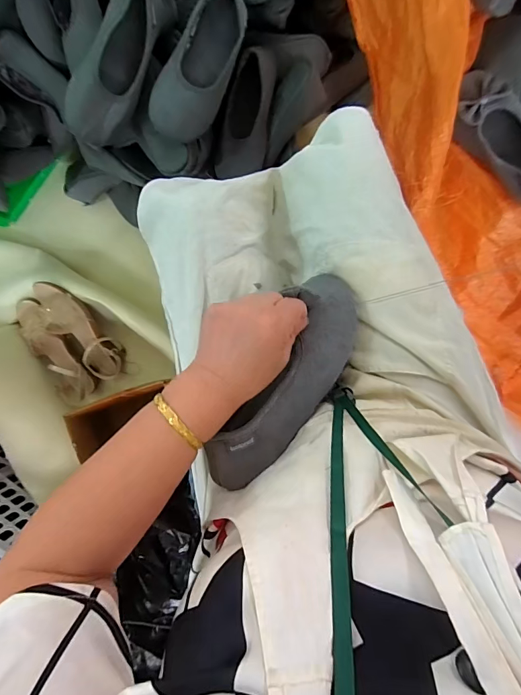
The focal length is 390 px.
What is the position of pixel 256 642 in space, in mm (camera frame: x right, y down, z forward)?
(-2, 139, 183)

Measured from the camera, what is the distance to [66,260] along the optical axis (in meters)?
0.881

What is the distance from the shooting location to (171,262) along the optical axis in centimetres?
44.2

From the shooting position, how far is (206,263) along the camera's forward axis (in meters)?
0.421

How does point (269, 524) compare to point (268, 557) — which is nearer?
point (268, 557)

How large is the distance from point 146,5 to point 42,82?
0.747 ft

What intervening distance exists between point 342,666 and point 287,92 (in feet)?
2.674

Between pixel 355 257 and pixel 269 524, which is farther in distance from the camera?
pixel 355 257

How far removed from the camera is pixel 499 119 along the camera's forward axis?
2.205 feet

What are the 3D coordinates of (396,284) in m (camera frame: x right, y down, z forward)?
(0.138, -0.064, 0.397)

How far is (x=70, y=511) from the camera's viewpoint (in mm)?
280

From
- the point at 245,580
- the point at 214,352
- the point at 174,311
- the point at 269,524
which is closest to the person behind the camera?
the point at 245,580

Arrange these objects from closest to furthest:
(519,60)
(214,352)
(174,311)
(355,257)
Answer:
(214,352), (355,257), (174,311), (519,60)

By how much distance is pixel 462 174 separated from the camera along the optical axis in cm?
68.7

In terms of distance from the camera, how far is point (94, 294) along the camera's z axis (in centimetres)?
79.9

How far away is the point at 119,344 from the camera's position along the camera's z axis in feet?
2.909

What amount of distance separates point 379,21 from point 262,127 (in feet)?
0.789

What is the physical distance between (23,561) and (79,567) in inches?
1.46

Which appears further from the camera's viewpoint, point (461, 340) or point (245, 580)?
point (461, 340)

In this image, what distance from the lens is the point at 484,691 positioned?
0.512ft

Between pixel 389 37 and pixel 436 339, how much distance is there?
1.625 feet

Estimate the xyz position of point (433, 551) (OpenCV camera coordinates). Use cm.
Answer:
(9.4, 11.1, 21.2)

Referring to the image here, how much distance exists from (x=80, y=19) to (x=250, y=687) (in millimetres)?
852
